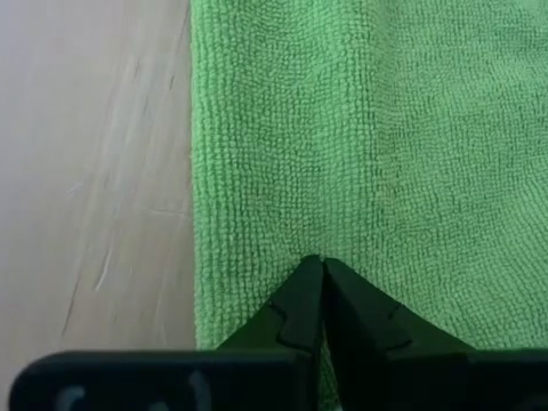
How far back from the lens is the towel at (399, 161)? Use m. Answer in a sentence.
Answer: Looking through the camera, the towel at (399, 161) is about 0.116 m away.
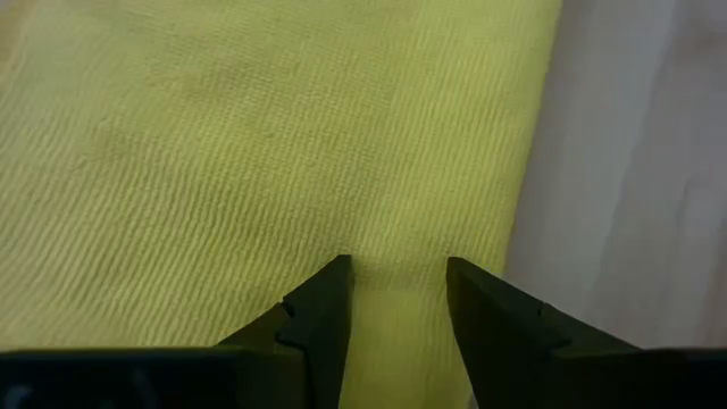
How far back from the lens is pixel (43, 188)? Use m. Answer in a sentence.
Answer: Looking through the camera, pixel (43, 188) is about 0.097 m away.
